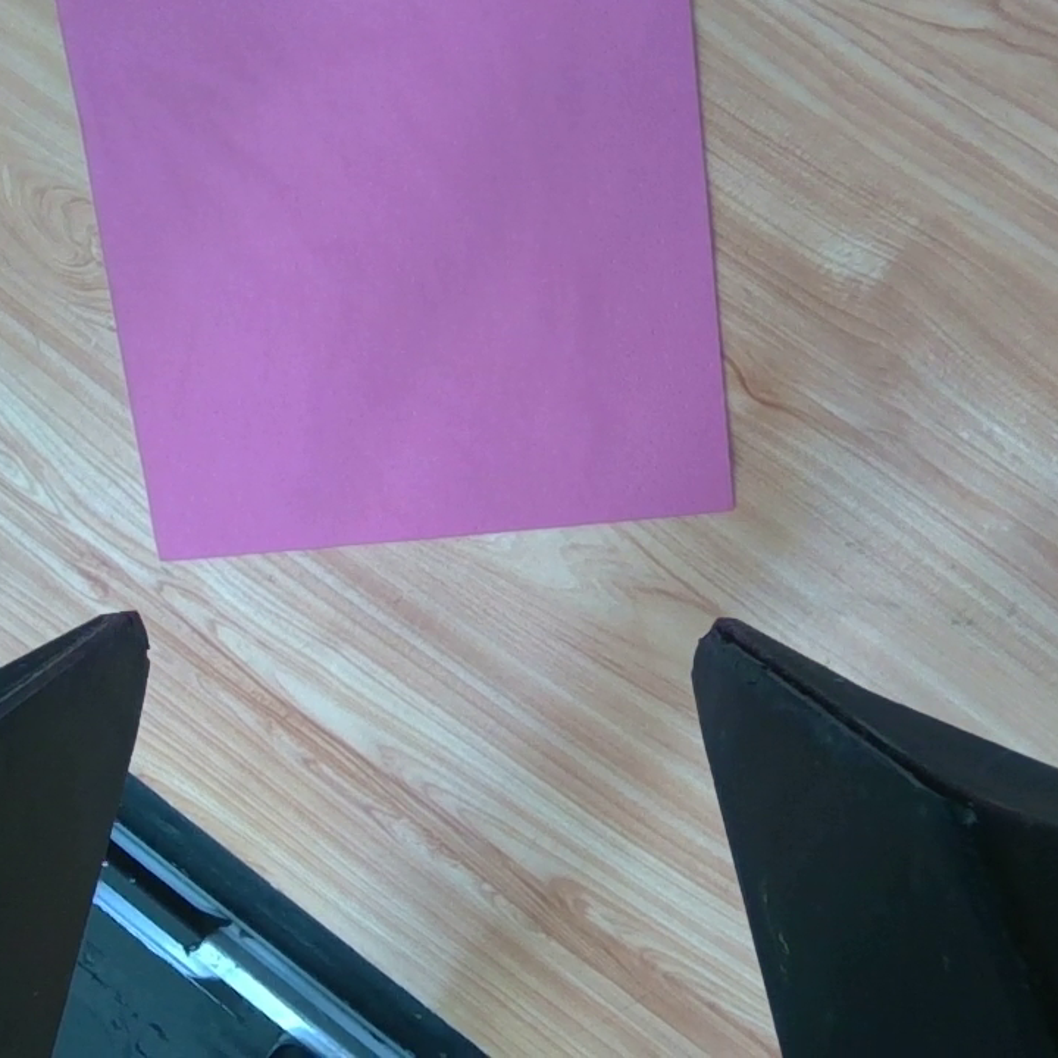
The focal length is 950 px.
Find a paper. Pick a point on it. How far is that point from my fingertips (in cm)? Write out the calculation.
Where the fingertips would meet: pixel (414, 634), depth ~ 14.9 cm
Paper: pixel (401, 174), depth ~ 29.7 cm
Ahead = object depth - fingertip depth = 29.7 - 14.9 = 14.8 cm
Right of the fingertips ~ -0.5 cm
Down from the fingertips ~ -12.7 cm
Distance = sqrt(ahead**2 + right**2 + down**2) = sqrt(14.8**2 + (-0.5)**2 + (-12.7)**2) = 19.5 cm
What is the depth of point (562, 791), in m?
0.324
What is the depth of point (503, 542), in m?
0.313
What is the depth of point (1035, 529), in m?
0.270
